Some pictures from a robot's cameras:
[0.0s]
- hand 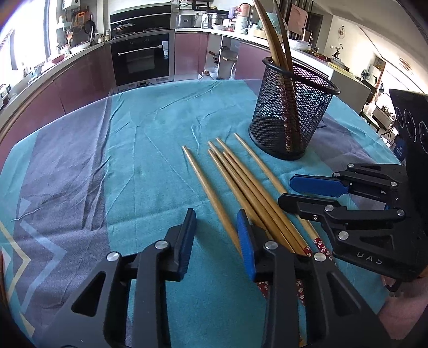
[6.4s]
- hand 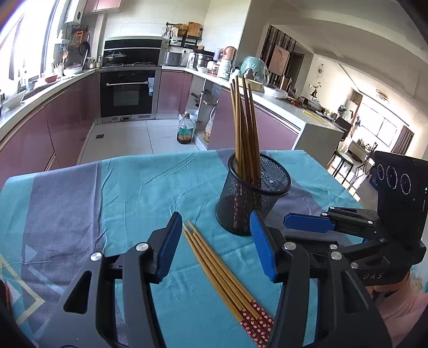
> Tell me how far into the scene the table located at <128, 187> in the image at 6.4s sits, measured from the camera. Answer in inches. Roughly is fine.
Approximately 10in.
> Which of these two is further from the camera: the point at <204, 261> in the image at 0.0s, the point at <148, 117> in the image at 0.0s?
Farther: the point at <148, 117> in the image at 0.0s
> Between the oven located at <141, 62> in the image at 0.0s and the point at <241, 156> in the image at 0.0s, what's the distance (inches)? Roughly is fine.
Roughly 89in.
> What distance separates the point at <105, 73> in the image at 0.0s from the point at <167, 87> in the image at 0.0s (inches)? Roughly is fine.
About 84in, straight-line.
